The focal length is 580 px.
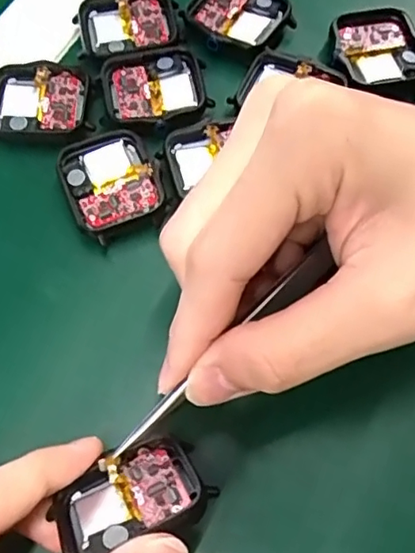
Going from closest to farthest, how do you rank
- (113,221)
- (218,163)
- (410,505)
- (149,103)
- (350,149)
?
(350,149)
(218,163)
(410,505)
(113,221)
(149,103)

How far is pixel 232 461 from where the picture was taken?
20.2 cm

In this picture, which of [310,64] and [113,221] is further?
[310,64]

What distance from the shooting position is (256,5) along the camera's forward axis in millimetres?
275

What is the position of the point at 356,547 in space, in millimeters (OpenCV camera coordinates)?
(50, 91, 190)

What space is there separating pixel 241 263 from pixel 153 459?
70 mm

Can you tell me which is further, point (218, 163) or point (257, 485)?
point (257, 485)

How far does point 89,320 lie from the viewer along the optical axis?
223 millimetres

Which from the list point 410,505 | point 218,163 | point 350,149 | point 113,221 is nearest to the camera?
point 350,149

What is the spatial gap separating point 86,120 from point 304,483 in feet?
0.561

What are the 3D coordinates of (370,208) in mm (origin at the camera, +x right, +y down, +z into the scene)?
(45, -19, 161)

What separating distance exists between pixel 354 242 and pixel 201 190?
0.048m

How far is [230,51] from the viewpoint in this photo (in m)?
0.266

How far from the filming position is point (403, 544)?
0.622 ft

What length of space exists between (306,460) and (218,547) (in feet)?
0.142

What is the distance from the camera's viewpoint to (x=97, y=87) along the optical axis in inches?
10.07

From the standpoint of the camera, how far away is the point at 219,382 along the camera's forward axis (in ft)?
0.575

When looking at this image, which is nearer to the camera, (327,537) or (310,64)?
(327,537)

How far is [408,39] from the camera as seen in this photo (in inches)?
10.52

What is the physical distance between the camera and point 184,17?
27.3cm

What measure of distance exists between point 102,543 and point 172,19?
0.746ft

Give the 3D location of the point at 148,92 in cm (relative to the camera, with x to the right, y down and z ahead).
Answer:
(-2.6, -8.0, 25.6)
